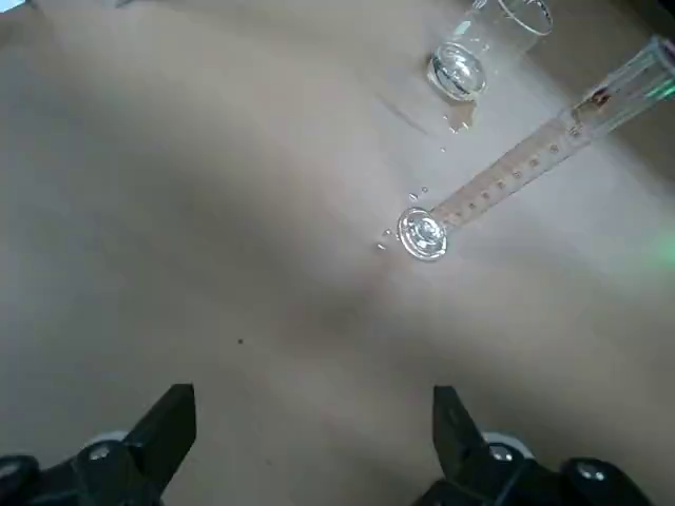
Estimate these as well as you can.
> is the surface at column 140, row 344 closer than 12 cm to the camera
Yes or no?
No
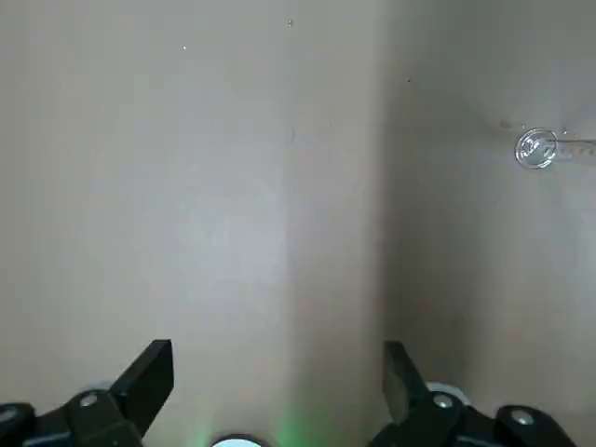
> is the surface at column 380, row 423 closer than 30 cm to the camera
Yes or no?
No
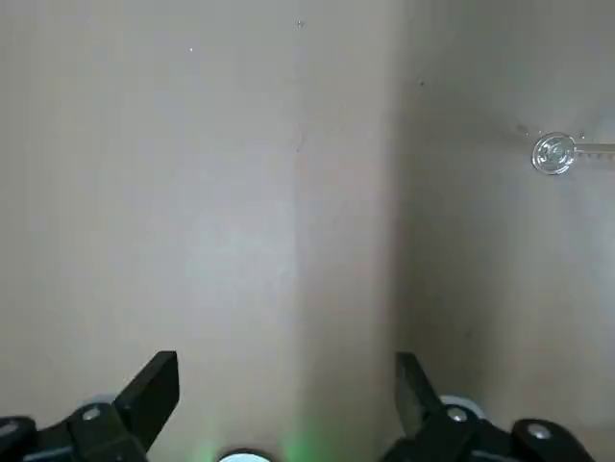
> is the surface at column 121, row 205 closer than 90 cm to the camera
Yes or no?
Yes
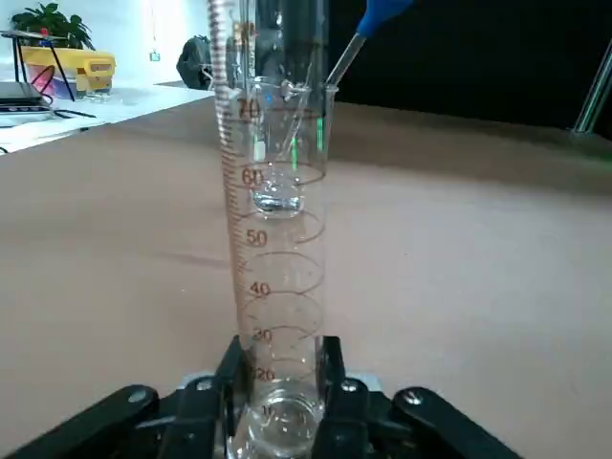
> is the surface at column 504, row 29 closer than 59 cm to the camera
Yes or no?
No
